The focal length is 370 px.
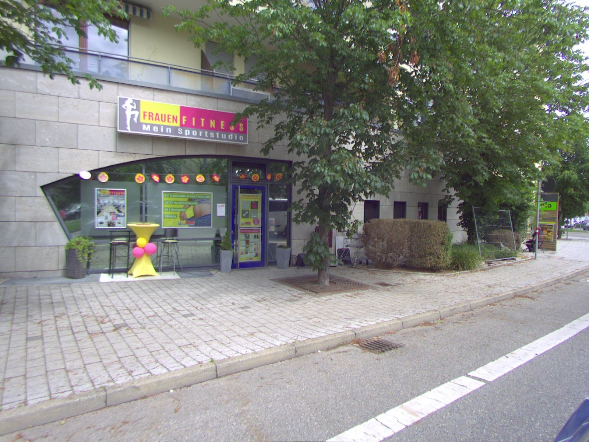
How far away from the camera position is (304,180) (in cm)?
709

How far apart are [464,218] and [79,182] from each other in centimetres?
1237

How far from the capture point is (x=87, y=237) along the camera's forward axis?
27.8 feet

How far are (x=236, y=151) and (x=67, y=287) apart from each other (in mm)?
4733

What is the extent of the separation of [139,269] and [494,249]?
13111 millimetres

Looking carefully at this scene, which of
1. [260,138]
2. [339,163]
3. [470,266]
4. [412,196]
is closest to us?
[339,163]

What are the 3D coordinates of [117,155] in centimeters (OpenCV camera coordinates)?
(-398, -141, 832)

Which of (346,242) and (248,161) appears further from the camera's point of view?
(346,242)

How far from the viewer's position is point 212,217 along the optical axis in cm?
942

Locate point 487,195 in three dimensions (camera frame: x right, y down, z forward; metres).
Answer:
(6.80, -0.88, 12.65)

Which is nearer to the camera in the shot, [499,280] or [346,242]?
[499,280]

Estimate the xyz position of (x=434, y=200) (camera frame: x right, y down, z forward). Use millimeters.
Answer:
(5644, -784, 14541)

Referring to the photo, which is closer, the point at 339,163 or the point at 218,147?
the point at 339,163

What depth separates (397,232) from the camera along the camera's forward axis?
34.1 feet

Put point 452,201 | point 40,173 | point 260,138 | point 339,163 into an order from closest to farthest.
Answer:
point 339,163, point 40,173, point 260,138, point 452,201

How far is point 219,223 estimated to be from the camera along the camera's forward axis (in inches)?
376

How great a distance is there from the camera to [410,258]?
10.3m

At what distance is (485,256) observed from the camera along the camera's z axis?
11.5m

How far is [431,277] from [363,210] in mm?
3337

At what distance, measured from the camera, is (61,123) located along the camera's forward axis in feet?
25.9

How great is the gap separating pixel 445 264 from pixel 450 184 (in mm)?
4026

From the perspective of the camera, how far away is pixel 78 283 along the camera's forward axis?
7.32 metres

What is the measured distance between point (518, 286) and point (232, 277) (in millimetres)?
6543
